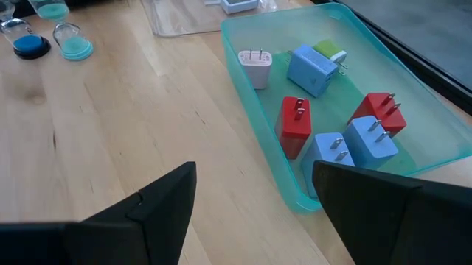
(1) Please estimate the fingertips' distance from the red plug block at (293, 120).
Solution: 144 mm.
